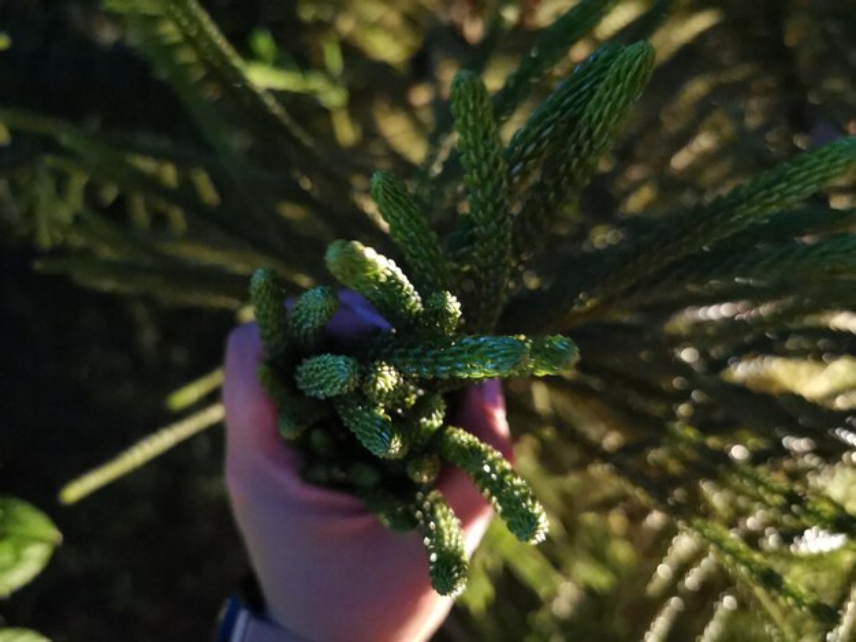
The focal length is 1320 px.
**Question:** how far away is the green conifer branch at pixel <484, 197> from the camera in this shot
Report lengths in centimeters.
**Answer:** 43.5

**Question:** Where along the depth axis is the bright green sprout at pixel <497, 482>, counting from the camera? Report lengths in centimeters.
**Answer:** 43.5

**Question:** What distance is the point at <676, 373> from the camera at? Report lengths in centimeters.
**Answer:** 56.4

**Question:** What's the camera's distance to the point at <406, 422>? Report lengths in centimeters.
**Answer:** 45.1

